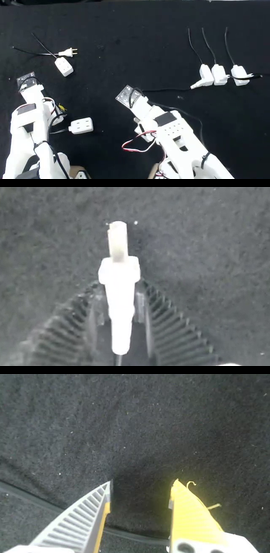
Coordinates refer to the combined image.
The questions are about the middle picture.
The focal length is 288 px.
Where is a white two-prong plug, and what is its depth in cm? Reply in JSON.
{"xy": [119, 267], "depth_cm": 11.3}
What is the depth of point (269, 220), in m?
0.123
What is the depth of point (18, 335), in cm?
12.8
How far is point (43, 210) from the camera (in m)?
0.115
